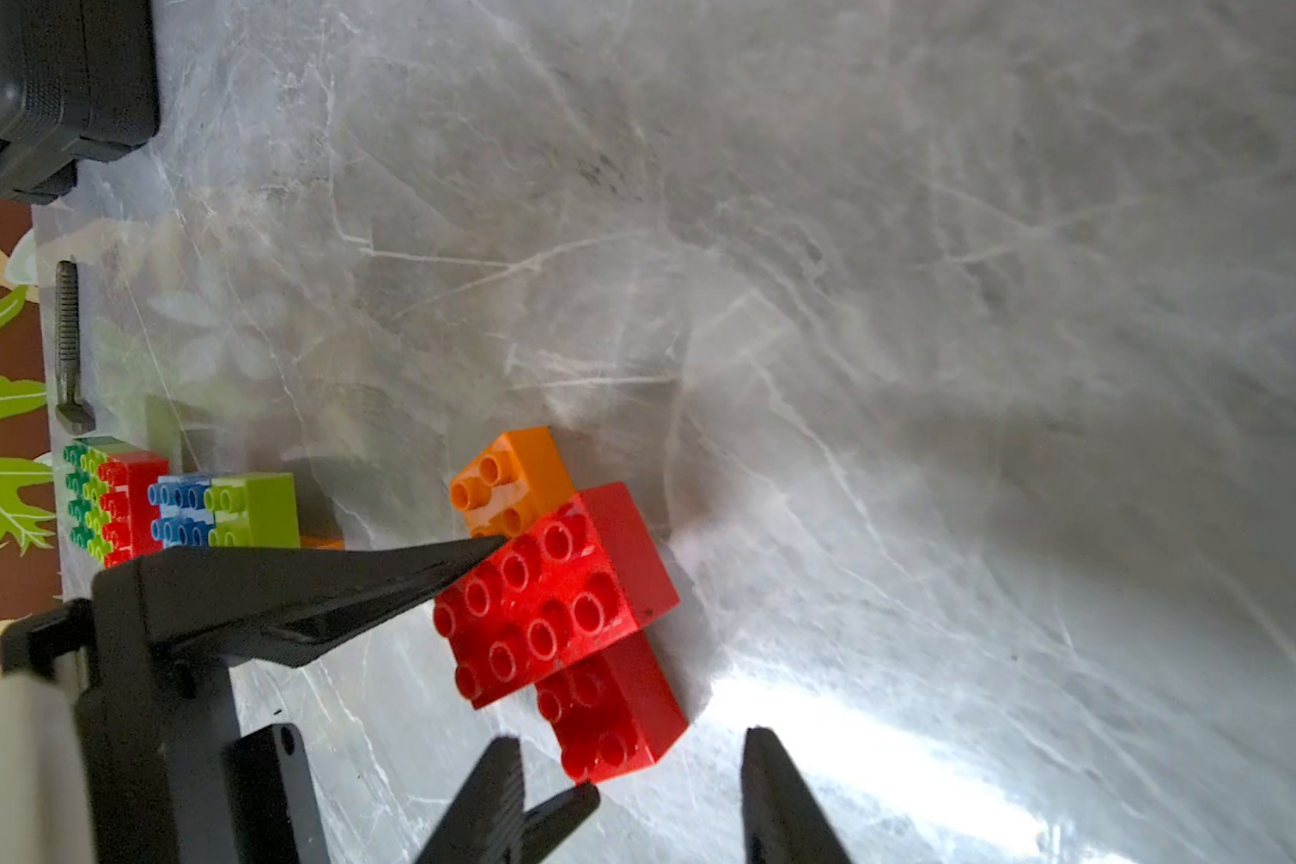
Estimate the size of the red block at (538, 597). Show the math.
Actual span ≈ 6.0 cm
Edges: (450, 642), (650, 540)
Apparent span = sqrt((650 - 450)^2 + (642 - 540)^2) = 225 px
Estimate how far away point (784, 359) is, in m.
0.143
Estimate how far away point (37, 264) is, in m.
0.501
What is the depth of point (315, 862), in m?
0.155
